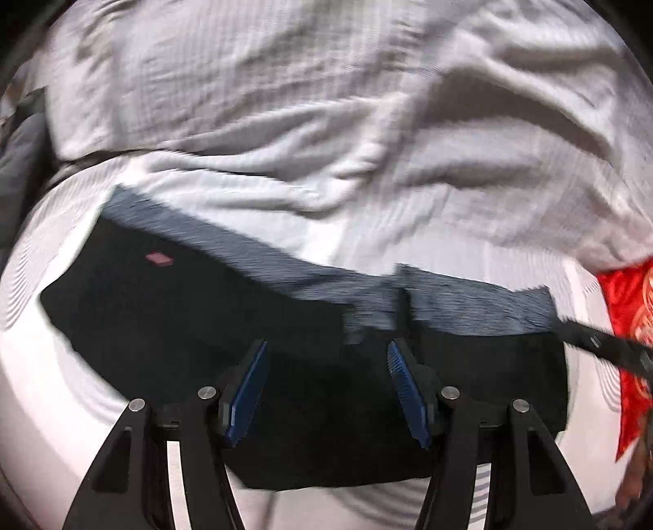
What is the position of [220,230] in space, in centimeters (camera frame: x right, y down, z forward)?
(-11.4, -4.9, 24.8)

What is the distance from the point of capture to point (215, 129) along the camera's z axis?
0.250 meters

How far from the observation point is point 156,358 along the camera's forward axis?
0.597 ft

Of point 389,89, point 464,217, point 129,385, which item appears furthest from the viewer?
point 464,217

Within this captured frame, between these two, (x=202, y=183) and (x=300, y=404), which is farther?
(x=202, y=183)

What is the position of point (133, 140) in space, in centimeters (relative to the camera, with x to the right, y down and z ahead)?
(-29.7, -20.9, 25.7)

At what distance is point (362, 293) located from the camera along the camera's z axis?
9.81 inches

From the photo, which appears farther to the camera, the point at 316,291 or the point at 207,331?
the point at 316,291

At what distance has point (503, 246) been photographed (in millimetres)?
272

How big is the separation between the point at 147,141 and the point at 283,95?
0.736 feet

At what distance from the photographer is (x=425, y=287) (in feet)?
0.819

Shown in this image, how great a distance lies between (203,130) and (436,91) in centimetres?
27.4

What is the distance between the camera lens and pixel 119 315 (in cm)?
18.8

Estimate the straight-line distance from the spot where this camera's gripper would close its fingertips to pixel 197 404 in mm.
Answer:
77

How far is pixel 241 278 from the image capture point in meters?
0.235

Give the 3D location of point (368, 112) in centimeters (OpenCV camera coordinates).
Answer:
(4.5, -18.0, 23.0)

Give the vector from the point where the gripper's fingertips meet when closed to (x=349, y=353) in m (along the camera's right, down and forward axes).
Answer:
(0.020, 0.033, 0.086)

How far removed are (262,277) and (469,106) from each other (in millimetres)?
279

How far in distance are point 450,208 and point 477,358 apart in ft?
0.566

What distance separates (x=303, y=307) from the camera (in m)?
0.235

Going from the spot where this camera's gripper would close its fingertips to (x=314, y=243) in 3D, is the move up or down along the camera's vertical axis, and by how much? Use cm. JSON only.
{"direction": "up", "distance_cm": 7.3}

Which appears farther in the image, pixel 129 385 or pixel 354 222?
pixel 354 222

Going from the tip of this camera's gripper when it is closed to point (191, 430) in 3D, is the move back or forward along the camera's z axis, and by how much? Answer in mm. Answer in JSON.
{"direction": "back", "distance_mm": 76}

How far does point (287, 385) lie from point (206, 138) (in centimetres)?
30.4

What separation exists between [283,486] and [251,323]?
15.0 cm

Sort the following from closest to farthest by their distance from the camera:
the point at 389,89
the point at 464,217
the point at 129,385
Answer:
the point at 129,385 → the point at 389,89 → the point at 464,217

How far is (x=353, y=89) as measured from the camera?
21.4 cm
